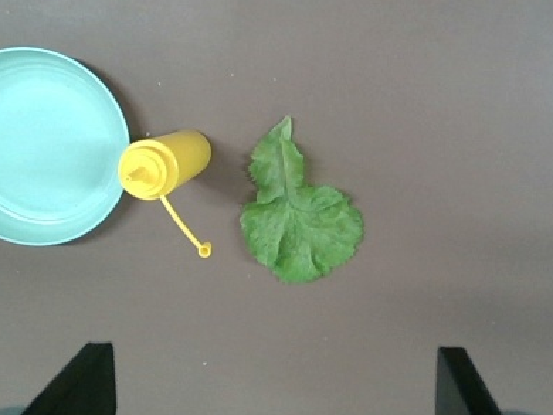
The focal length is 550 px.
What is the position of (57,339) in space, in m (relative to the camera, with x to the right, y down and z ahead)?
(-0.237, 0.142, 0.628)

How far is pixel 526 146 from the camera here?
0.537m

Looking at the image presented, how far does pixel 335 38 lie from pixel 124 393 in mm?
447

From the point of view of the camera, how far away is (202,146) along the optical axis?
53.1 centimetres

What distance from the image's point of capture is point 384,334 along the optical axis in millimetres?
595

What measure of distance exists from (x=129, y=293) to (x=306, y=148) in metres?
0.247

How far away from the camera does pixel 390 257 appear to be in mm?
575

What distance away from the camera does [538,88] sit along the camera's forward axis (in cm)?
52.3

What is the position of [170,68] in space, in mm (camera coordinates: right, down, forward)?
(-106, -140, 551)

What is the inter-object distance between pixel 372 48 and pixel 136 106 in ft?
0.804

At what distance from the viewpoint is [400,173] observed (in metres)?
0.555

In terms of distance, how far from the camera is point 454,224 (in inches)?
22.11

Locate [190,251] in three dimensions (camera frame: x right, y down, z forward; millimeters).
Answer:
(-89, 45, 593)

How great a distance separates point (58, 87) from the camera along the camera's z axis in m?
0.558

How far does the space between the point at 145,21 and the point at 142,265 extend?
25.3 cm

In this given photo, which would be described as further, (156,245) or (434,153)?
(156,245)

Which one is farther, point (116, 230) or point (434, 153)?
point (116, 230)

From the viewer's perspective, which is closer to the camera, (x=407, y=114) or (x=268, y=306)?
(x=407, y=114)

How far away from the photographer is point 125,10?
542 mm

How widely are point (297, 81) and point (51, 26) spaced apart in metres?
0.252

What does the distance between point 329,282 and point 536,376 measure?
24.9 centimetres
